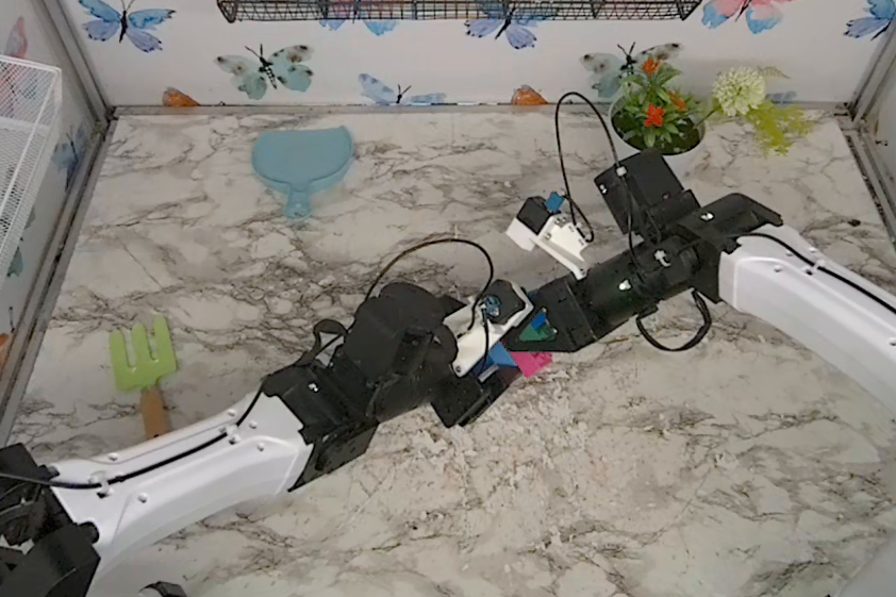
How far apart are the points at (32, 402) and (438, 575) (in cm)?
50.9
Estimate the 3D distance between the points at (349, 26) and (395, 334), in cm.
64.8
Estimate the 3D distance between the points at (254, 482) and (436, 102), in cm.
80.9
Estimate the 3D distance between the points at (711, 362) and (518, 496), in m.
0.292
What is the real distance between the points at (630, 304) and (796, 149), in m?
0.611
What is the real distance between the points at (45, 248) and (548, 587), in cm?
80.8
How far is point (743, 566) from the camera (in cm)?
82.6
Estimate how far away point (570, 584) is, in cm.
81.5
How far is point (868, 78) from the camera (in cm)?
121.0
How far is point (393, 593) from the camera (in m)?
0.808
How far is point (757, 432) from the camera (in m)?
0.916
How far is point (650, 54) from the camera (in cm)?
120.4
